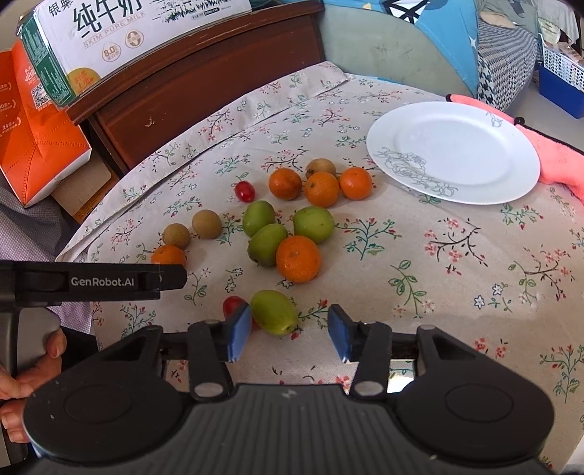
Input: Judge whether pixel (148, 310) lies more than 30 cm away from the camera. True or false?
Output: False
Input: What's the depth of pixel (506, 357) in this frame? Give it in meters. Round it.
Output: ~0.13 m
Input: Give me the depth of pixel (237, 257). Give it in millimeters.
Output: ~241 mm
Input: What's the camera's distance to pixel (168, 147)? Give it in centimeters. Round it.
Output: ~36 cm
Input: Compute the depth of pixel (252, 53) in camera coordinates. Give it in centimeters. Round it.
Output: ~39 cm
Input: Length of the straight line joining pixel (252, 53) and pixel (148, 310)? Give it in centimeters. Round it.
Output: ~43 cm
